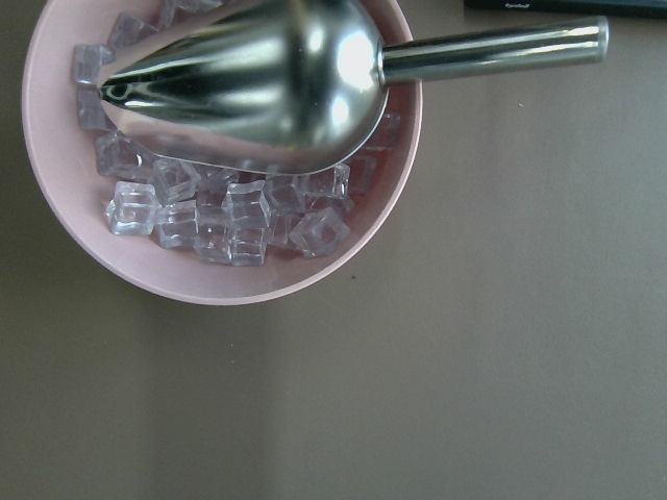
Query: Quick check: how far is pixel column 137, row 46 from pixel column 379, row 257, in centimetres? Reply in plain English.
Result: Taking depth into account, pixel column 137, row 46 and pixel column 379, row 257 are 19.4 centimetres apart.
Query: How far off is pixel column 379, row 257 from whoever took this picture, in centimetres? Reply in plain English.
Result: From the viewpoint of this photo, pixel column 379, row 257 is 33.4 centimetres away.
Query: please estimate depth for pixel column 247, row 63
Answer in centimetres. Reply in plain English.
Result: Seen from the camera, pixel column 247, row 63 lies at a depth of 22.5 centimetres.
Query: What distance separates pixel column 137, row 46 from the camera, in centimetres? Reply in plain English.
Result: Seen from the camera, pixel column 137, row 46 lies at a depth of 25.6 centimetres.
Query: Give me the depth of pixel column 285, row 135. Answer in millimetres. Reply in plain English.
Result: Seen from the camera, pixel column 285, row 135 lies at a depth of 236 millimetres.
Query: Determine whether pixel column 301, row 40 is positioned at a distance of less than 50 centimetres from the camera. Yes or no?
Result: yes
